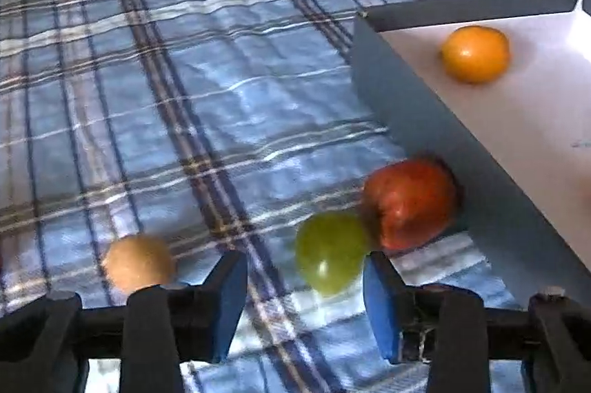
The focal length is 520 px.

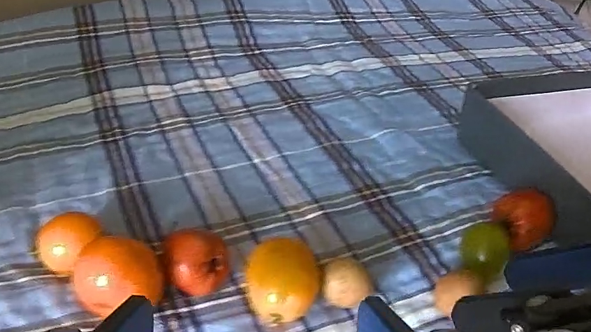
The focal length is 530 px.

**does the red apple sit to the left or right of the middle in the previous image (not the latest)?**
Right

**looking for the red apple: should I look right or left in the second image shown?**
Left

